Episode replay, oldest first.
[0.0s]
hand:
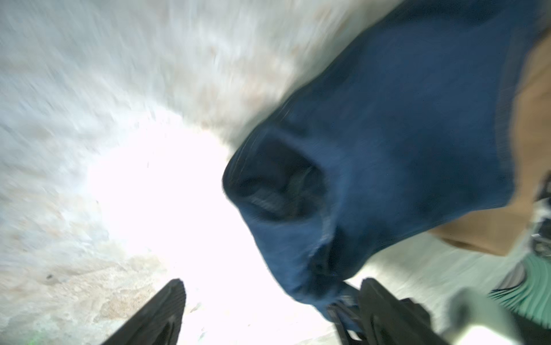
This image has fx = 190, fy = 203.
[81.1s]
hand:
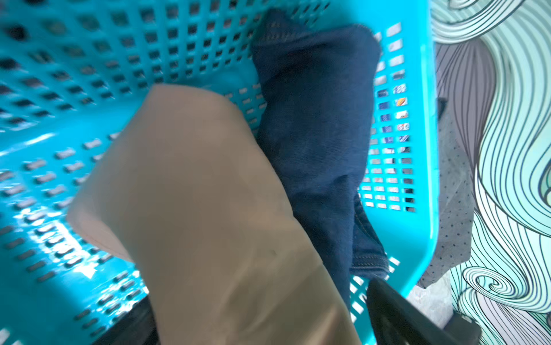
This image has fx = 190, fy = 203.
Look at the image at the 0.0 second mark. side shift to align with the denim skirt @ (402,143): 13.2 centimeters to the right
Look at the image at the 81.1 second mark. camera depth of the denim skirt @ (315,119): 12.8 centimeters
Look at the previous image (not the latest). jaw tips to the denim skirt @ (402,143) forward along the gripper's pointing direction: 12.5 centimeters
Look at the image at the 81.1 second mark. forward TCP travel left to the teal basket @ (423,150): 9.5 centimeters
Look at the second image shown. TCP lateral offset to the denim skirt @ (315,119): 2.9 centimeters to the right
